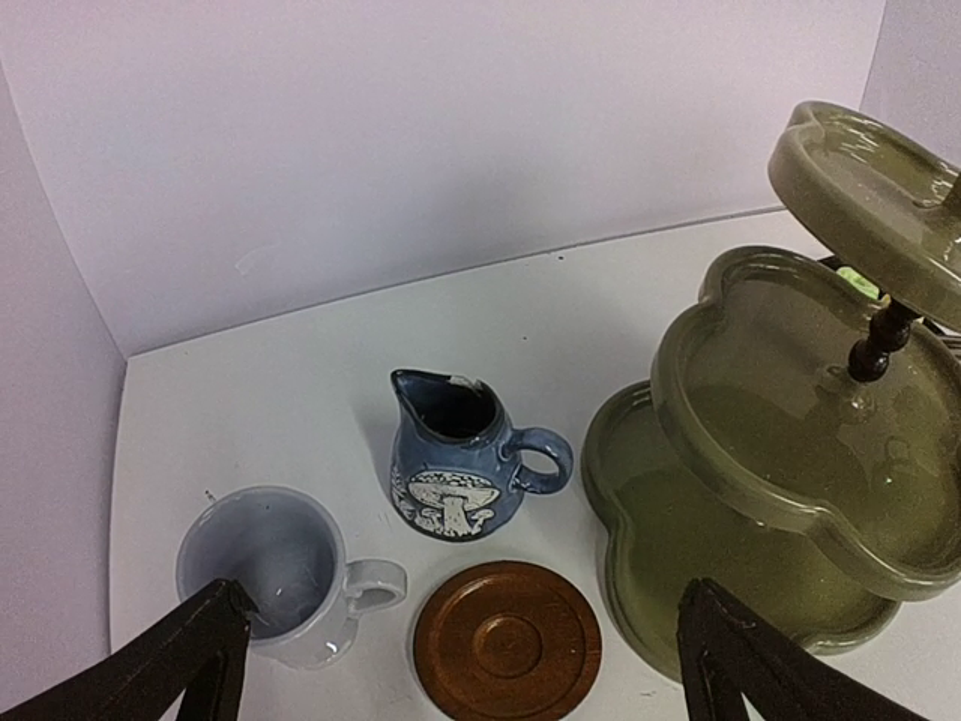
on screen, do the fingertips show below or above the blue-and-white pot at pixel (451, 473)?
below
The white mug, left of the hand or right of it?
left
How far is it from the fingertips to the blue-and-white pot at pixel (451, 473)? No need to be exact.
20cm
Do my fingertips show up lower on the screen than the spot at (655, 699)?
no
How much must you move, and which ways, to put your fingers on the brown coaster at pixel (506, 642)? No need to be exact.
2cm right / 18cm down / 11cm forward
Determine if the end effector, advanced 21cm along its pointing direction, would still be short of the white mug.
no
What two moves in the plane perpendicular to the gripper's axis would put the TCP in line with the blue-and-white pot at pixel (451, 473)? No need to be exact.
1cm left / 10cm down
